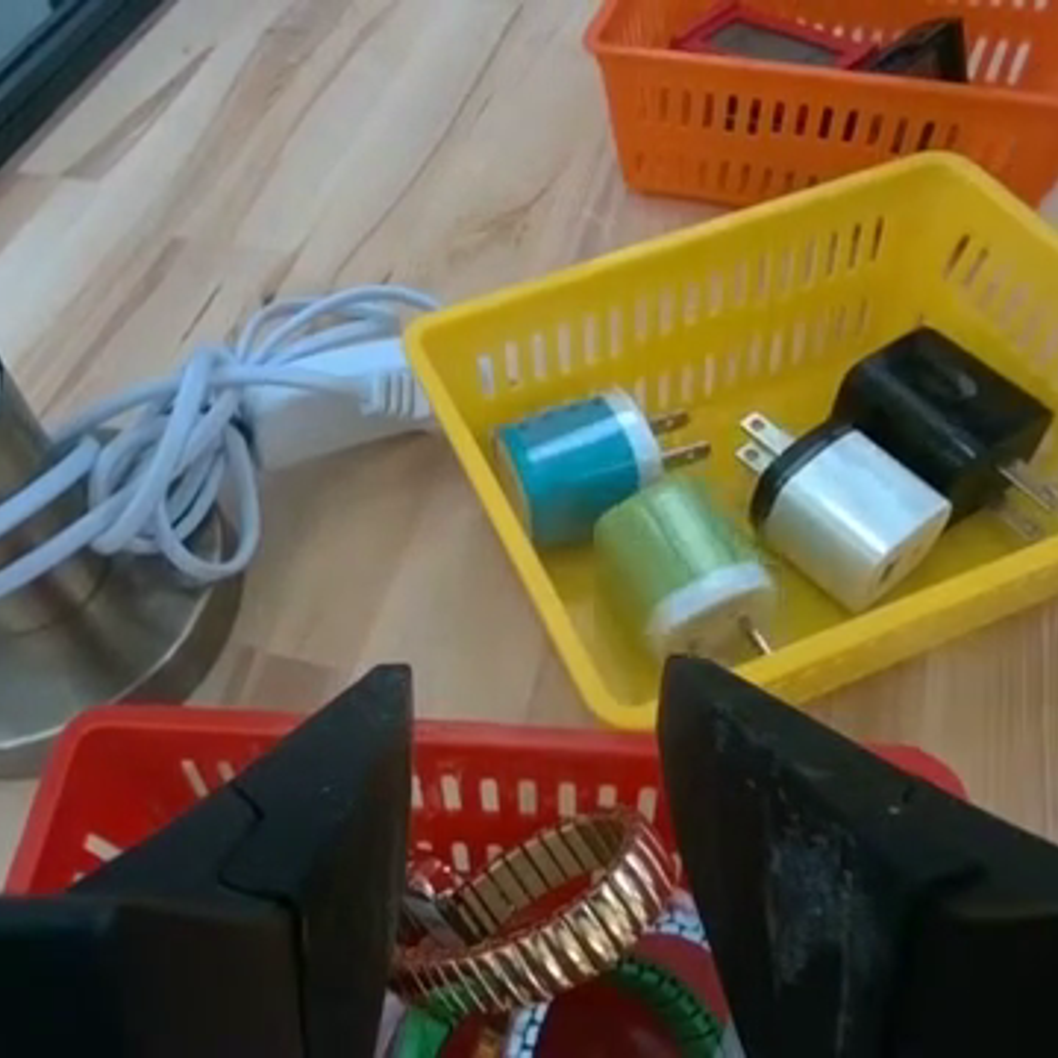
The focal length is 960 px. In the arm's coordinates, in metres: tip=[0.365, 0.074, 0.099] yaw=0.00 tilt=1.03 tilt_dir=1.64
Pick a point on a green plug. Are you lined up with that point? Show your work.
Green plug: at (671, 559)
Where the gripper would land, going straight down: (567, 963)
Gap right in the picture ≈ 0.028 m
Gap up in the picture ≈ 0.073 m
Picture right, in the arm's axes = (cos(yaw), sin(yaw)) = (cos(0.00), sin(0.00)) = (1.000, 0.000)
Picture up, in the arm's axes = (-sin(yaw), cos(yaw)) = (0.000, 1.000)
Move = gap right × picture right + gap up × picture up = 0.028 × (1.000, 0.000) + 0.073 × (0.000, 1.000) = (0.028, 0.073) m
Goal = tip + move = (0.365, 0.074) + (0.028, 0.073) = (0.393, 0.147) m
Distance to move = √(0.028² + 0.073²) = 0.078 m
Lined up (within 0.02 m)? 0.078 ≥ 0.02, so no
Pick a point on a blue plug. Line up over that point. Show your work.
Blue plug: at (583, 459)
Where the gripper would land, going straight down: (567, 963)
Gap right in the picture ≈ 0.012 m
Gap up in the picture ≈ 0.104 m
Picture right, in the arm's axes = (cos(yaw), sin(yaw)) = (cos(0.00), sin(0.00)) = (1.000, 0.000)
Picture up, in the arm's axes = (-sin(yaw), cos(yaw)) = (0.000, 1.000)
Move = gap right × picture right + gap up × picture up = 0.012 × (1.000, 0.000) + 0.104 × (0.000, 1.000) = (0.012, 0.104) m
Goal = tip + move = (0.365, 0.074) + (0.012, 0.104) = (0.377, 0.178) m
Distance to move = √(0.012² + 0.104²) = 0.105 m
Lined up already (within 0.02 m)? 0.105 ≥ 0.02, so no
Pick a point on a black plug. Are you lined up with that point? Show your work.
Black plug: at (947, 418)
Where the gripper would land, going straight down: (567, 963)
Gap right in the picture ≈ 0.098 m
Gap up in the picture ≈ 0.110 m
Picture right, in the arm's axes = (cos(yaw), sin(yaw)) = (cos(0.00), sin(0.00)) = (1.000, 0.000)
Picture up, in the arm's axes = (-sin(yaw), cos(yaw)) = (0.000, 1.000)
Move = gap right × picture right + gap up × picture up = 0.098 × (1.000, 0.000) + 0.110 × (0.000, 1.000) = (0.098, 0.110) m
Goal = tip + move = (0.365, 0.074) + (0.098, 0.110) = (0.463, 0.184) m
Distance to move = √(0.098² + 0.110²) = 0.147 m
Lined up (within 0.02 m)? 0.147 ≥ 0.02, so no
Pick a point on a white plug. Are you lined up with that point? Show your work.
White plug: at (850, 515)
Where the gripper would land, going straight down: (567, 963)
Gap right in the picture ≈ 0.070 m
Gap up in the picture ≈ 0.086 m
Picture right, in the arm's axes = (cos(yaw), sin(yaw)) = (cos(0.00), sin(0.00)) = (1.000, 0.000)
Picture up, in the arm's axes = (-sin(yaw), cos(yaw)) = (0.000, 1.000)
Move = gap right × picture right + gap up × picture up = 0.070 × (1.000, 0.000) + 0.086 × (0.000, 1.000) = (0.070, 0.086) m
Goal = tip + move = (0.365, 0.074) + (0.070, 0.086) = (0.435, 0.160) m
Distance to move = √(0.070² + 0.086²) = 0.111 m
Lined up (within 0.02 m)? 0.111 ≥ 0.02, so no
